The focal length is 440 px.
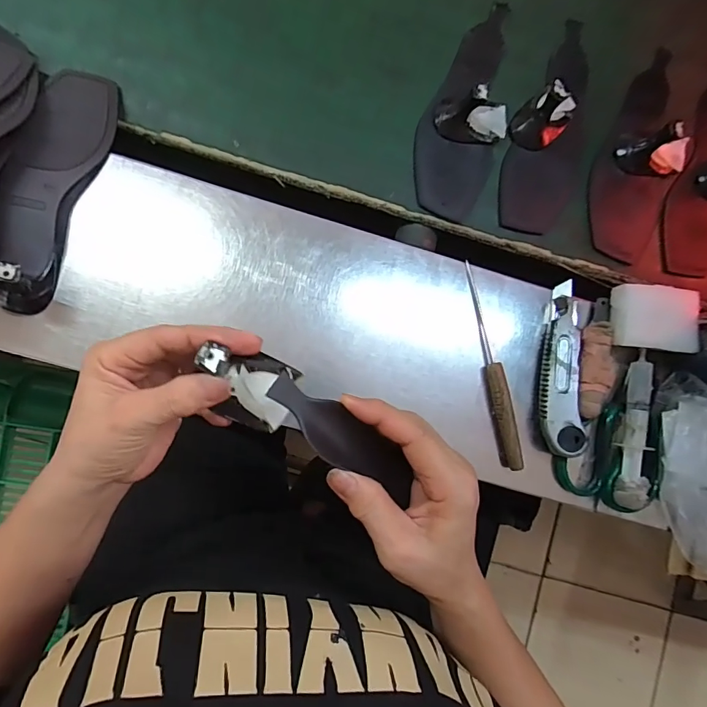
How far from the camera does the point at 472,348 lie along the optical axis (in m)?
0.43

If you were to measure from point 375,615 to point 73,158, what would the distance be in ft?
1.45

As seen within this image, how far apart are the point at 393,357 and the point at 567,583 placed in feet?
4.05

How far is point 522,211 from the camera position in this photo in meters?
0.47

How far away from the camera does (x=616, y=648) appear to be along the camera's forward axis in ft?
4.34

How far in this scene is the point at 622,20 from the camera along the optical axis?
52.0cm

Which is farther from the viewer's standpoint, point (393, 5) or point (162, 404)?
point (393, 5)

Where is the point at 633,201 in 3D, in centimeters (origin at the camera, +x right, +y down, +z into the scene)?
(28.7, -15.4, 48.0)

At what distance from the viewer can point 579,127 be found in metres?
0.49

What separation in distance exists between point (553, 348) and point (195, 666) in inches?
14.78

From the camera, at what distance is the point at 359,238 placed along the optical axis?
16.90 inches

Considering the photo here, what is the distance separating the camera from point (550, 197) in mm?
477

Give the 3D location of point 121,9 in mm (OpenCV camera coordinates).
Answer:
(-228, -336, 453)

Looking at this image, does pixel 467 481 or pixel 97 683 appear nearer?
pixel 97 683

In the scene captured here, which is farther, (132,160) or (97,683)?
(132,160)

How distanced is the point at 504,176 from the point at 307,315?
252mm

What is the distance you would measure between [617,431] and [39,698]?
18.47 inches

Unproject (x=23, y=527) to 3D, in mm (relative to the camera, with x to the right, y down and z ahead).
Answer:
(-197, 104, 252)

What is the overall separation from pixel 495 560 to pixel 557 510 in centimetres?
23.5

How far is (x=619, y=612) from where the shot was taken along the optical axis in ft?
4.23

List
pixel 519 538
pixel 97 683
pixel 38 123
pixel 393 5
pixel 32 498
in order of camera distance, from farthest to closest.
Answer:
pixel 519 538 > pixel 393 5 > pixel 38 123 > pixel 32 498 > pixel 97 683

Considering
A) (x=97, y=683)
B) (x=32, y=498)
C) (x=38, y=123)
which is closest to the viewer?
(x=97, y=683)

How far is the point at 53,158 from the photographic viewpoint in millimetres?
386
